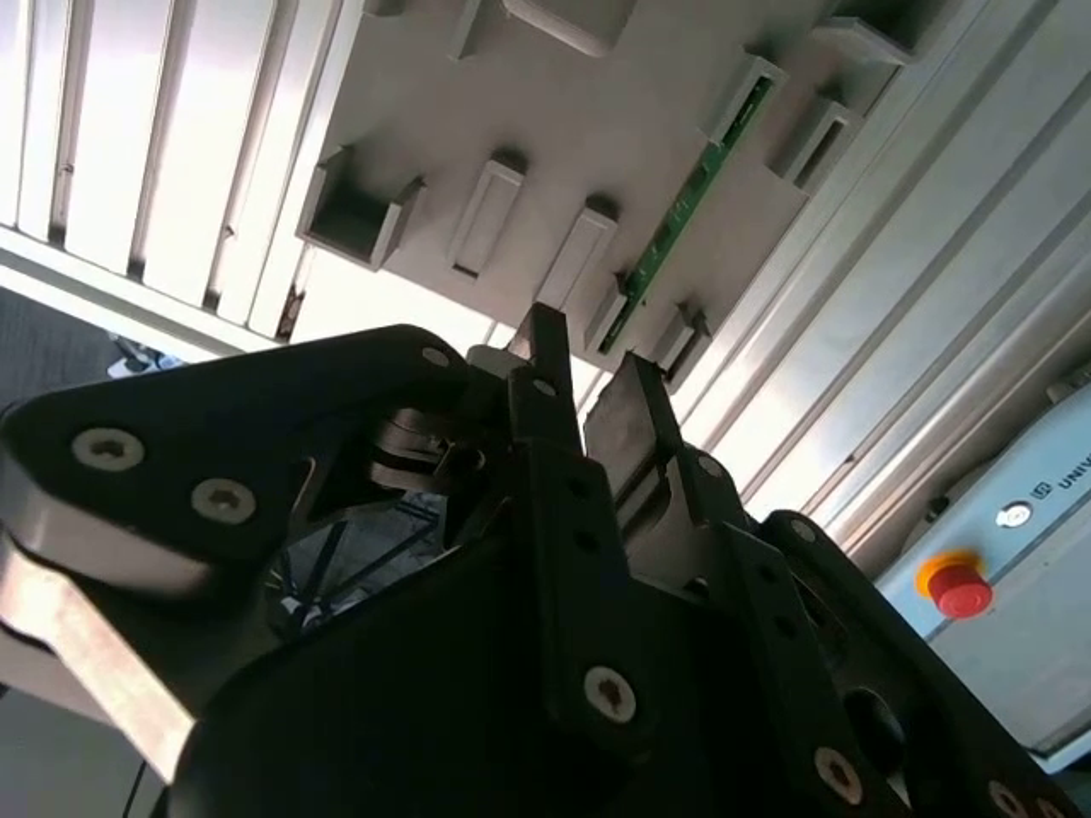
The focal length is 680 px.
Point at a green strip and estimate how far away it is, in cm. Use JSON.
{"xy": [713, 157], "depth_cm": 28.5}
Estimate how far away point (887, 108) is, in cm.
29.1
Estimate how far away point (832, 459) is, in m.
0.389
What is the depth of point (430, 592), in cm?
7.7
